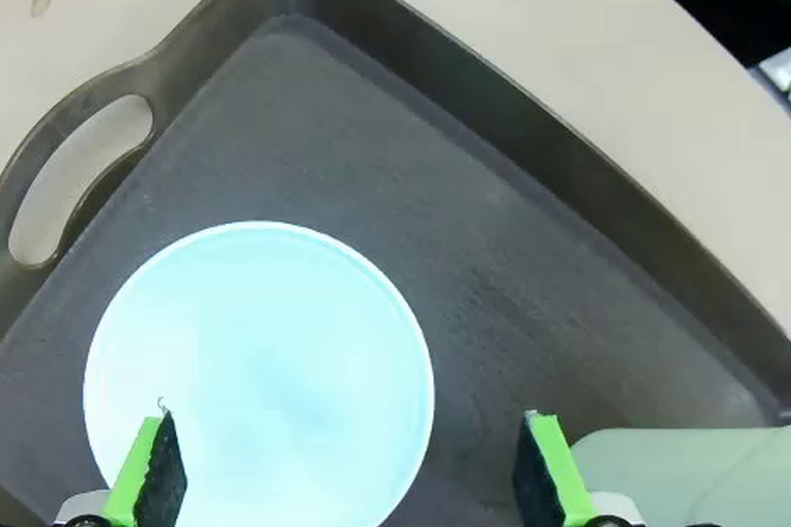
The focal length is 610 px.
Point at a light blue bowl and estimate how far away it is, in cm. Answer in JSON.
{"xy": [278, 344], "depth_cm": 19.1}
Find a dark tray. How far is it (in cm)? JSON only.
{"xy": [312, 104], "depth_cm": 26.4}
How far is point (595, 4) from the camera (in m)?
0.301
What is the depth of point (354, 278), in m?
0.197
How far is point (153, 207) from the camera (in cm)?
24.7
